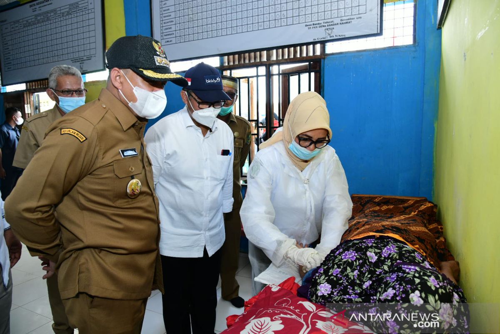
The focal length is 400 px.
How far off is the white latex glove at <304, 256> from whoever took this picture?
Around 152.0 cm.

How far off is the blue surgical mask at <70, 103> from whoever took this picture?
Around 215.5 cm.

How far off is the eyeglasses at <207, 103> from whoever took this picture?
Around 184.3 cm.

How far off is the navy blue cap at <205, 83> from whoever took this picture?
Around 183.4 cm.

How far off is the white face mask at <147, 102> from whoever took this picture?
Around 144.7 cm.

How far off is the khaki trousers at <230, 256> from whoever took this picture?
Around 252.7 cm.

